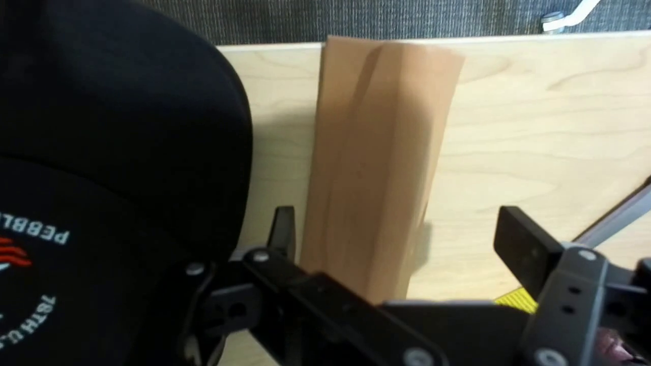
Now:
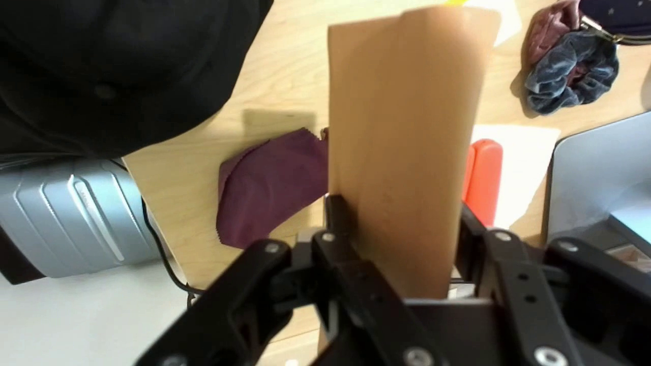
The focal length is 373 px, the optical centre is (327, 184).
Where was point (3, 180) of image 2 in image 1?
out of view
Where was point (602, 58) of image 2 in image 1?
out of view
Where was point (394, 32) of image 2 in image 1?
moved
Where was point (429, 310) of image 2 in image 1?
on the gripper
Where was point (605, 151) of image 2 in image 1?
out of view
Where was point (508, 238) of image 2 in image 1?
on the gripper
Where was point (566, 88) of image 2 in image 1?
out of view
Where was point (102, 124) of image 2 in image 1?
out of view
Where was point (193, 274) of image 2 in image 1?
out of view
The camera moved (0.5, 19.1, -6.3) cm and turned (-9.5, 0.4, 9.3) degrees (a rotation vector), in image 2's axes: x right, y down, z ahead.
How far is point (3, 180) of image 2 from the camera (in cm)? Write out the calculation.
Match in image 1: out of view, so can't triangulate
Estimated depth ≈ 90.2 cm
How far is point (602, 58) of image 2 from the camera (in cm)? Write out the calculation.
Match in image 1: out of view, so can't triangulate
Estimated depth ≈ 37.3 cm
